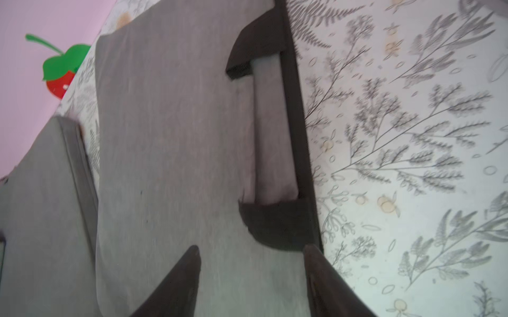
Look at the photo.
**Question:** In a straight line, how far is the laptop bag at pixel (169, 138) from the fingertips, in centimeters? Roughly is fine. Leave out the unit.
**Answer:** 16

